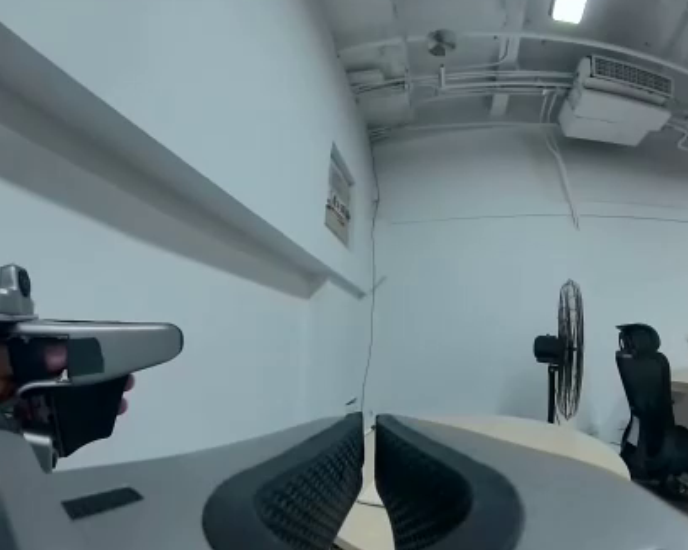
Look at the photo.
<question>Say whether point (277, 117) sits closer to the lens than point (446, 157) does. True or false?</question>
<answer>True.</answer>
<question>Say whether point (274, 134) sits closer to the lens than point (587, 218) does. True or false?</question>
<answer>True.</answer>
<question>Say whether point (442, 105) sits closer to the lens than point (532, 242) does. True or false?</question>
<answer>False.</answer>
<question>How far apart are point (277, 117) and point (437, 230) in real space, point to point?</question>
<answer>~5.2 ft</answer>
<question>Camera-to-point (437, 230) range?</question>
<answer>6.8 ft or so.</answer>
